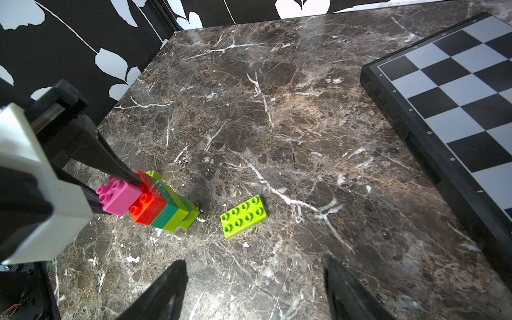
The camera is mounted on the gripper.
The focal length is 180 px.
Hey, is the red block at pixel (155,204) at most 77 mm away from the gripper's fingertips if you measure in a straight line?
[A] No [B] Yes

[A]

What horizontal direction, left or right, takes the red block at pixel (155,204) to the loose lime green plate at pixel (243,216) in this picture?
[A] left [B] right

[B]

